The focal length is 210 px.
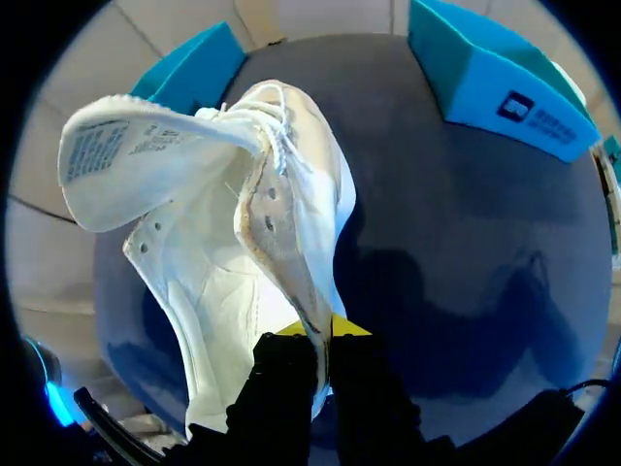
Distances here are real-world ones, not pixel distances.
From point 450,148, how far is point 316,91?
22.4 cm

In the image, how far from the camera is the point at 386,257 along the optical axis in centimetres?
21.1

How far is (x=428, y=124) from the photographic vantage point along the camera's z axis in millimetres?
229

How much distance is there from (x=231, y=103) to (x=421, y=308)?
46.1cm

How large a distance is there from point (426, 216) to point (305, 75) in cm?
32.4

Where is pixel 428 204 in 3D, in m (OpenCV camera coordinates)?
(0.120, -0.040, 0.212)

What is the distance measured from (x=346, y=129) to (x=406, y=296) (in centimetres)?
22.2

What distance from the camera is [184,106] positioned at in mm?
231

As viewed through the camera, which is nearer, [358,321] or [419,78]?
[358,321]

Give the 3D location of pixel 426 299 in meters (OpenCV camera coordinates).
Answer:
(0.110, 0.065, 0.195)

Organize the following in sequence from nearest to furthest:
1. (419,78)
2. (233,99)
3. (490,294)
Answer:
(490,294) < (419,78) < (233,99)

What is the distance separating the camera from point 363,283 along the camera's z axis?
0.211m

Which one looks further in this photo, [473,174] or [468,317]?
[473,174]

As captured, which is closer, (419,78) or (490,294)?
(490,294)

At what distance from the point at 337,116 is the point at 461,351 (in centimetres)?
35.0

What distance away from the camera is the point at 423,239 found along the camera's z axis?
0.678ft

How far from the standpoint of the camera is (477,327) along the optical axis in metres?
0.175

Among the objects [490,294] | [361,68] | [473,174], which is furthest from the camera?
[361,68]

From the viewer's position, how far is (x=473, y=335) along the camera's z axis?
0.175 metres

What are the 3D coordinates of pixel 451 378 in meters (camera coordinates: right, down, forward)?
(0.154, 0.169, 0.169)

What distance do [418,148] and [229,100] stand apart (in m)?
0.364

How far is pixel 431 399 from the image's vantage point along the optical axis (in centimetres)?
16.7

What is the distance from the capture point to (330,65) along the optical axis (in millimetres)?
283
